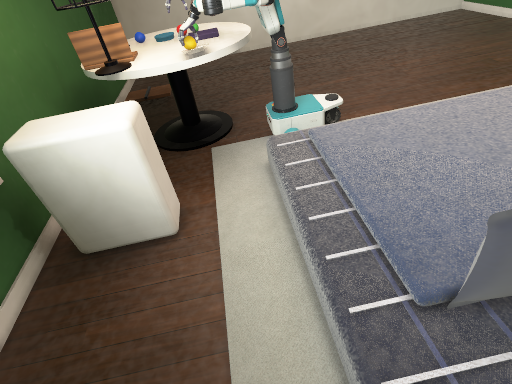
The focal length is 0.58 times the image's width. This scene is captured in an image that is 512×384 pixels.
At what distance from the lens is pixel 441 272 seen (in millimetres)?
972

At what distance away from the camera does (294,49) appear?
4.209 meters

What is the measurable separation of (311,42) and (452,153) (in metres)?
3.529

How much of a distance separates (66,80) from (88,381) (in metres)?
2.163

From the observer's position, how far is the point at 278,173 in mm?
1679

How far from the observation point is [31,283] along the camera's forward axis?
1.540 meters

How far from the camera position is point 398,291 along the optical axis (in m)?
1.001

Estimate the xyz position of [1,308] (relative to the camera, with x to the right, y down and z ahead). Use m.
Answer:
(-1.128, 0.517, 1.340)

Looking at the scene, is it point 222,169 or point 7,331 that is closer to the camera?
point 7,331

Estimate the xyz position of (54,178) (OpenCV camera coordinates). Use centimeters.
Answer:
(-89.2, -6.0, 133.9)

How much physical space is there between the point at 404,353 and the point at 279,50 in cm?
178.0

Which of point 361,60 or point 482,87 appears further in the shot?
point 361,60

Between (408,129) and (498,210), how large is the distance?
0.673 meters

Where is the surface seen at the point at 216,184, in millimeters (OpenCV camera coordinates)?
(-258, -49, 1975)

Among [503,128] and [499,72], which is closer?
[503,128]

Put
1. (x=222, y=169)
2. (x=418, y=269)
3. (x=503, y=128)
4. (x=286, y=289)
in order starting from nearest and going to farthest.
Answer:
(x=418, y=269) → (x=286, y=289) → (x=503, y=128) → (x=222, y=169)

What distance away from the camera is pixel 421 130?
163.4 centimetres

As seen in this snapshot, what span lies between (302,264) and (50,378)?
110.4 centimetres

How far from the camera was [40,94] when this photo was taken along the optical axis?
198.1 centimetres

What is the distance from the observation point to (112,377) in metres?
1.139

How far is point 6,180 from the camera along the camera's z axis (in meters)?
1.541

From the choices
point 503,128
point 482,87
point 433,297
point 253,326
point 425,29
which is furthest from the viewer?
point 425,29

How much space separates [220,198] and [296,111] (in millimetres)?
863
